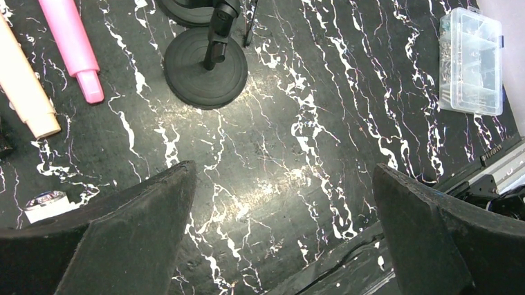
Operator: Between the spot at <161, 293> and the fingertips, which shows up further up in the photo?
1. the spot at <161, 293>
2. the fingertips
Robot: 2
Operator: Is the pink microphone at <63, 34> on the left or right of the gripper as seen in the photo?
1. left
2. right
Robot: 1
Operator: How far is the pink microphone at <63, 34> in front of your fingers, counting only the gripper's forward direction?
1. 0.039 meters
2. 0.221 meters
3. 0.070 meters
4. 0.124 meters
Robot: 2
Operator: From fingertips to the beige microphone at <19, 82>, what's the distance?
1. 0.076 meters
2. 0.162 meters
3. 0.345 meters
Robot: 3
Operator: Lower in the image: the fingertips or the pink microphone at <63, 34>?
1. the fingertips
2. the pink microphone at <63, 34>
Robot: 1
